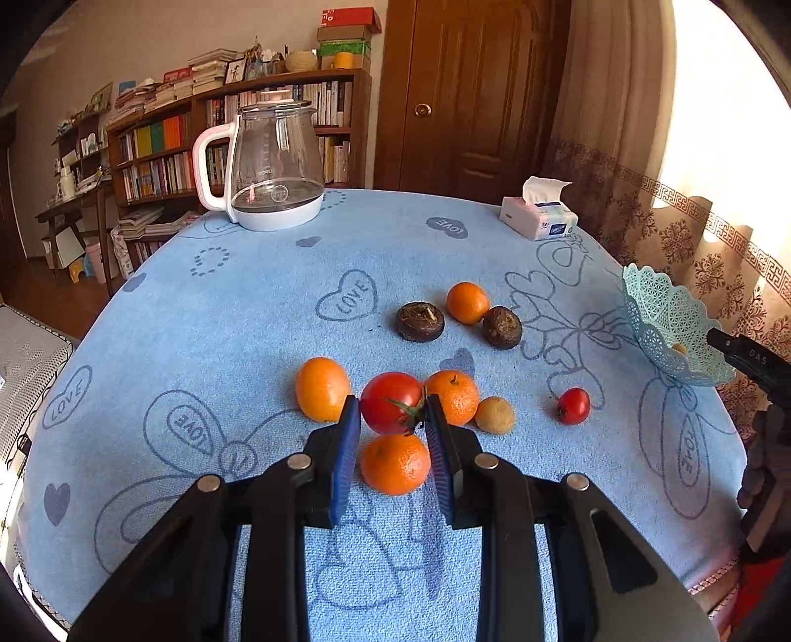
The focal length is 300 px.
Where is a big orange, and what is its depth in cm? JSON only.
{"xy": [322, 386], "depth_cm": 18.0}
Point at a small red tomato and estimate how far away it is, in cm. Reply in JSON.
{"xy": [575, 402], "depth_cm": 19.4}
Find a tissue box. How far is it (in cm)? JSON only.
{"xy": [553, 219], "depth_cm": 43.9}
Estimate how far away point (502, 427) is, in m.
0.184
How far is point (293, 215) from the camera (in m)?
0.394
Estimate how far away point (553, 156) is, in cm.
97.1
